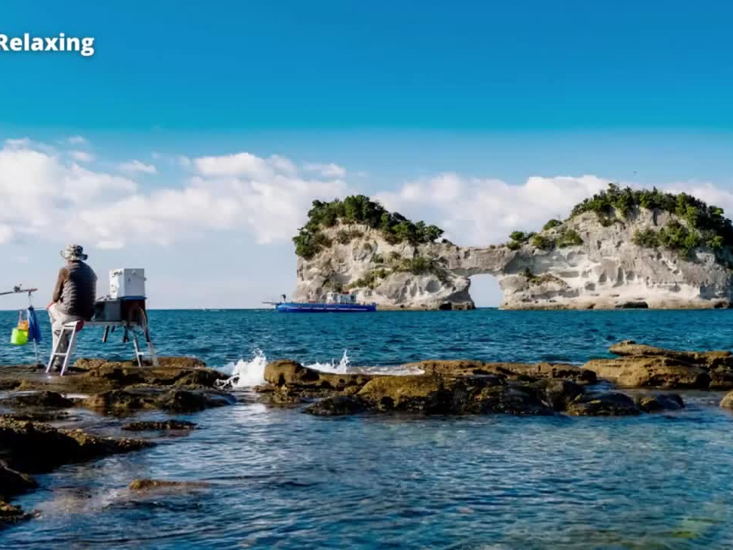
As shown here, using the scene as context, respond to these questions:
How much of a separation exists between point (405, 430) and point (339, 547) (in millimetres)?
6476

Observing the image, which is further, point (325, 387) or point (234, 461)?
point (325, 387)

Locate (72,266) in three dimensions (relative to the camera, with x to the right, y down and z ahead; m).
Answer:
(-7.34, -0.22, 19.90)

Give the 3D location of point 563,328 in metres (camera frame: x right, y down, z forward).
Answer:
(15.27, 4.17, 61.36)

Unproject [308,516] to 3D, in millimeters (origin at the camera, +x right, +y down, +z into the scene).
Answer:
(-578, 2386, 7866)

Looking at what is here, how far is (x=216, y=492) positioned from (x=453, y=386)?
7.99 meters

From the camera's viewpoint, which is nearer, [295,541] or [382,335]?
[295,541]

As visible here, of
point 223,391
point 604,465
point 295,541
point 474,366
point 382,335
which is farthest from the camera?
point 382,335

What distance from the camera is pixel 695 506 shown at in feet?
27.4

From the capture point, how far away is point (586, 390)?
57.9 feet

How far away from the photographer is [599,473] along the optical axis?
992 cm

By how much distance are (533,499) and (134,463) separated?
5050 millimetres

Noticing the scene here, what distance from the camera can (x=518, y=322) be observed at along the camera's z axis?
3024 inches

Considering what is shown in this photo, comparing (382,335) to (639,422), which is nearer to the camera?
(639,422)

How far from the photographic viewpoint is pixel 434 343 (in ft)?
147

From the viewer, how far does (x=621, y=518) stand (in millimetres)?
7812

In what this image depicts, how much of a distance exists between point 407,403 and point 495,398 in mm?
1754

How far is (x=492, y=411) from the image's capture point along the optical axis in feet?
50.5

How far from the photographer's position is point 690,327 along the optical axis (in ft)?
218

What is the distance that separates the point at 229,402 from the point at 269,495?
8.64 metres

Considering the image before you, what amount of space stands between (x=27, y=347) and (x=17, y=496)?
36.7m

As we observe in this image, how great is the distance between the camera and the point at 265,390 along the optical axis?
19.4m

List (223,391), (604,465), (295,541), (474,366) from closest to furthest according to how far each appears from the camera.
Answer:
(295,541)
(604,465)
(223,391)
(474,366)
